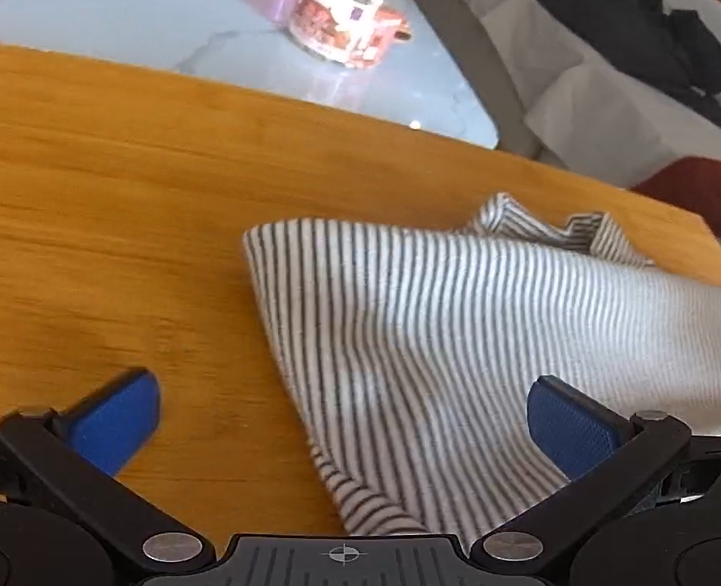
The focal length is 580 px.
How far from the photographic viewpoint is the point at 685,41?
1129 millimetres

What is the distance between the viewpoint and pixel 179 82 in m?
0.260

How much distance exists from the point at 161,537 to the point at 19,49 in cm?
26.1

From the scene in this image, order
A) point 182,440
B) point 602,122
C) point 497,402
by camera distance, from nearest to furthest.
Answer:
point 182,440, point 497,402, point 602,122

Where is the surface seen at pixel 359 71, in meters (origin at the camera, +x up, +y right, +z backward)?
(0.248, 0.000, -0.618)

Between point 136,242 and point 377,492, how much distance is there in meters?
0.116

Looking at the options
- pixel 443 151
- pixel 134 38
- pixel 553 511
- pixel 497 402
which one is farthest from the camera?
pixel 134 38

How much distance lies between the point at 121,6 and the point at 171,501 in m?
0.552

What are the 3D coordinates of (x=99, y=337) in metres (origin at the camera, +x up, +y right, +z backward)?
(-0.015, -0.078, -0.162)

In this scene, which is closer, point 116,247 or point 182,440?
point 182,440

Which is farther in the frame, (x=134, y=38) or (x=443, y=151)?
(x=134, y=38)

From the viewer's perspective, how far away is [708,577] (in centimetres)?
5.2

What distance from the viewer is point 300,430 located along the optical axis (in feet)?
0.564

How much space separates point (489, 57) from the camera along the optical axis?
59.97 inches

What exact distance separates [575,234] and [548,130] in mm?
1064

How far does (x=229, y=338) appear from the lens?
0.182 meters

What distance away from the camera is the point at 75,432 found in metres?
0.097

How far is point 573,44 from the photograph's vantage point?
1191mm

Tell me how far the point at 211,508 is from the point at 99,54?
1.475ft

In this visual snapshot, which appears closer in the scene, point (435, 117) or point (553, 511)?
point (553, 511)

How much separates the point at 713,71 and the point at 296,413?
54.72 inches

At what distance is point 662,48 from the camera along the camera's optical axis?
3.727 feet

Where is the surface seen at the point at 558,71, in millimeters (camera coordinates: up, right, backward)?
(509, 468, -1227)
